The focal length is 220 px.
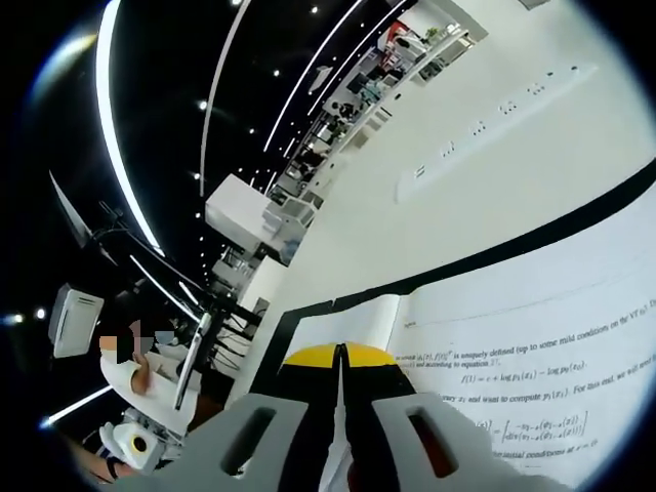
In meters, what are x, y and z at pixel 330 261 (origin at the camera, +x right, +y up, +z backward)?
(-0.008, -0.015, -0.286)

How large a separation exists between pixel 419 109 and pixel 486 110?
0.893ft

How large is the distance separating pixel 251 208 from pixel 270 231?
0.676 m

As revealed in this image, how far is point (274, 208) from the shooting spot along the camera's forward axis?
11.889 feet

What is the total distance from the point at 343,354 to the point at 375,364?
22 millimetres

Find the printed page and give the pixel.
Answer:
(532, 349)

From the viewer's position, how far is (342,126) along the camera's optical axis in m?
4.549

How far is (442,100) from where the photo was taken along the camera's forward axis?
0.884 feet

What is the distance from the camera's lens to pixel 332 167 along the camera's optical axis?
93.64 inches

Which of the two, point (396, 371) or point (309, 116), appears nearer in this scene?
point (396, 371)

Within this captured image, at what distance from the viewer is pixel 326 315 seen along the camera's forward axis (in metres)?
0.192

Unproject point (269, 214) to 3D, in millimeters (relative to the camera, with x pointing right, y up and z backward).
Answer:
(-1191, 638, -3659)

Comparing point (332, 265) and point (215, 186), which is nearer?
point (332, 265)

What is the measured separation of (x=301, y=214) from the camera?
3229mm

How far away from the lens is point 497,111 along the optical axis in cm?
12.3

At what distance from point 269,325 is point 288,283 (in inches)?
3.92

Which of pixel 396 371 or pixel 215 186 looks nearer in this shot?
pixel 396 371

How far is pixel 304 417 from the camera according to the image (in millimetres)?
50
